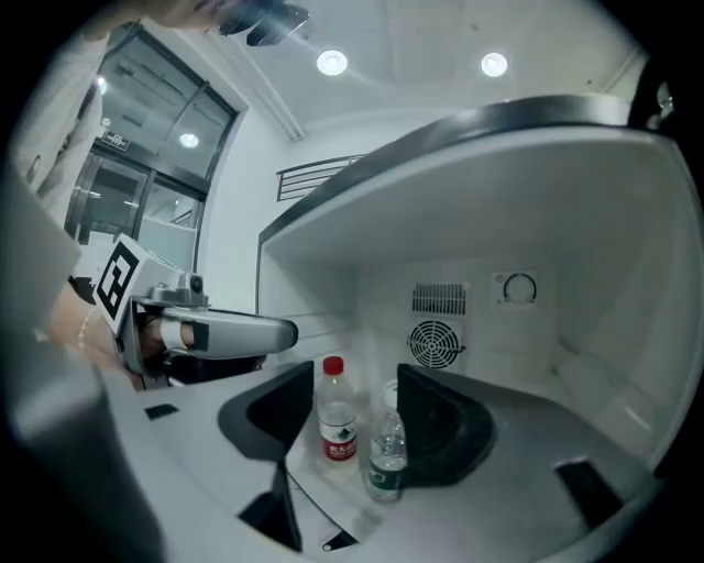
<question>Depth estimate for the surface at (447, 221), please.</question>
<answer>0.11 m</answer>
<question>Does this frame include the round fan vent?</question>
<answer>Yep</answer>
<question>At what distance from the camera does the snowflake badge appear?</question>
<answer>I can't see the snowflake badge here.</answer>
